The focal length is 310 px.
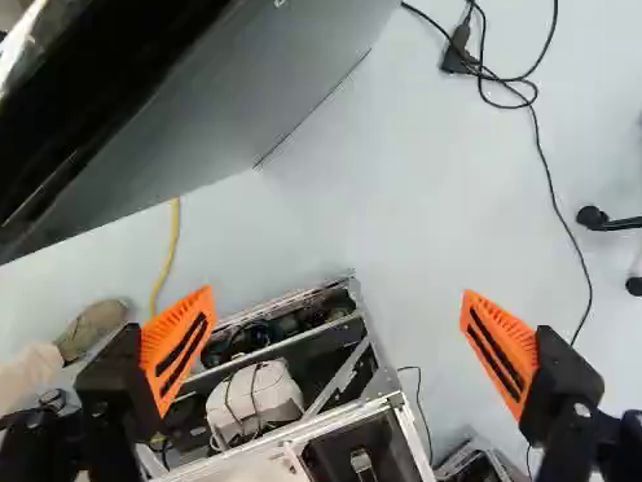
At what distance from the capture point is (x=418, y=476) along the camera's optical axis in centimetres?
52.8

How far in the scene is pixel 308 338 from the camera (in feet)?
2.301

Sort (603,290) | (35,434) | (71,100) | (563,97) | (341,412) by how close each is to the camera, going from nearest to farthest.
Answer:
(35,434) < (71,100) < (341,412) < (563,97) < (603,290)

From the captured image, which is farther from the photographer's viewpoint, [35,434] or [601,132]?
[601,132]

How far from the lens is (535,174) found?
3.104 ft

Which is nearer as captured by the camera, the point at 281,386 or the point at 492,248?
the point at 281,386

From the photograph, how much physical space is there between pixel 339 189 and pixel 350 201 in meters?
0.048

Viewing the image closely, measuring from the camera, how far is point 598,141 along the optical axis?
0.924 meters

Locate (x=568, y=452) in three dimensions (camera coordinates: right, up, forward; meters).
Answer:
(0.074, -0.063, 0.089)

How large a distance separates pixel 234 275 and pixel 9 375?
755 millimetres

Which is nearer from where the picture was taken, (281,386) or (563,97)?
(281,386)

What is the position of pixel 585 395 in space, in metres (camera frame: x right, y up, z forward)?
(0.094, -0.055, 0.105)

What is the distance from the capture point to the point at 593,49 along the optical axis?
2.768 ft

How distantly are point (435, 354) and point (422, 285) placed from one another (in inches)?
11.04

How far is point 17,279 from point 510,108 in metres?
1.538

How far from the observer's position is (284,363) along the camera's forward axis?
27.26 inches

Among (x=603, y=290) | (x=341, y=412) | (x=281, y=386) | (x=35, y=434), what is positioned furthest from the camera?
(x=603, y=290)

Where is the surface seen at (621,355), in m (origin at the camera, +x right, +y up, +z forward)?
(1.207, -0.461, 1.174)

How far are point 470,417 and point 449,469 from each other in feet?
0.662

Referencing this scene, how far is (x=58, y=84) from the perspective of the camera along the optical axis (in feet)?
0.374

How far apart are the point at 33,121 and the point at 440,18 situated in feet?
3.259

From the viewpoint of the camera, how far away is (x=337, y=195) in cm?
93.1

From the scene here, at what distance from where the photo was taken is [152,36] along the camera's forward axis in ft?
0.398
